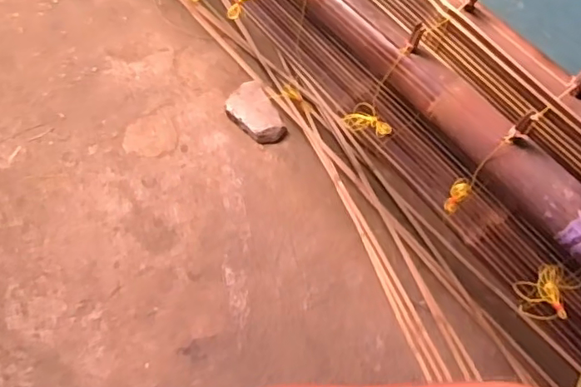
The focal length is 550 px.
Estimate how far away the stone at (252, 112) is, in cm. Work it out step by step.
Edges: (239, 86), (275, 143)
True size ≈ 20.6 cm
Size in pixels = √((275 − 239)² + (143 − 86)²) = 67 px
Depth = focal length × true size / size in pixels = 550 × 20.6 / 67 = 169.1 cm
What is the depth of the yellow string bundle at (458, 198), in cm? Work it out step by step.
Edges: (470, 180), (444, 210)
True size ≈ 5.9 cm
Size in pixels = √((470 − 444)² + (210 − 180)²) = 40 px
Depth = focal length × true size / size in pixels = 550 × 5.9 / 40 = 81.1 cm
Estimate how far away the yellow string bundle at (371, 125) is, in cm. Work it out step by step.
Edges: (343, 118), (392, 130)
True size ≈ 8.7 cm
Size in pixels = √((392 − 343)² + (130 − 118)²) = 50 px
Depth = focal length × true size / size in pixels = 550 × 8.7 / 50 = 95.7 cm
